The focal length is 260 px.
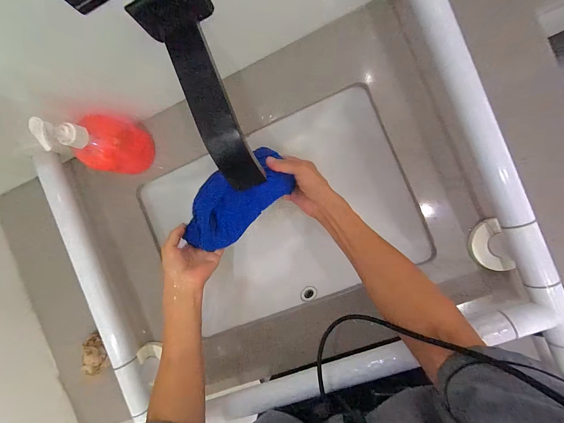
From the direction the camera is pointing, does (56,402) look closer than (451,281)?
No

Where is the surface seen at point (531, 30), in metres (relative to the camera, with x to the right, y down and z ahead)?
(0.356, -0.259, 0.370)

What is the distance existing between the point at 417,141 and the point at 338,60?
18.9cm

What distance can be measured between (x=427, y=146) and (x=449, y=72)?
0.108 m

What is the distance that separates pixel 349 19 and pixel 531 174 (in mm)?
394

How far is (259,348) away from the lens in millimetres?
452

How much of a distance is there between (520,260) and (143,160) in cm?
57.9

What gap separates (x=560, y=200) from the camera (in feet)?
1.319

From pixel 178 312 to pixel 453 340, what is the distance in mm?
325

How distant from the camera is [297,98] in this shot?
1.488 feet

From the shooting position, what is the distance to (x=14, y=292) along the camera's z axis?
466 millimetres

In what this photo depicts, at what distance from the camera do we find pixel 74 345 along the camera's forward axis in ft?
1.795

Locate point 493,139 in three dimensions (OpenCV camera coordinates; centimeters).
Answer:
(25.3, -8.6, 31.0)

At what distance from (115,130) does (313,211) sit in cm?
34.0

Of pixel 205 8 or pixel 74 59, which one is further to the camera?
pixel 74 59

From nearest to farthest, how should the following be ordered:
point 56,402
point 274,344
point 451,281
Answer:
point 451,281 → point 274,344 → point 56,402

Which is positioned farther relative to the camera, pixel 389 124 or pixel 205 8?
pixel 389 124

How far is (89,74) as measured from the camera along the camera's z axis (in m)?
0.439

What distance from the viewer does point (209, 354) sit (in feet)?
1.483

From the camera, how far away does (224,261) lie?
570 mm

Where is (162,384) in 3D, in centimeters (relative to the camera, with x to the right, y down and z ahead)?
(-14.8, 21.4, 32.0)

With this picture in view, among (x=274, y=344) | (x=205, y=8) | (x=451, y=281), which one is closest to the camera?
(x=205, y=8)

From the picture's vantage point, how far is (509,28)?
15.39 inches
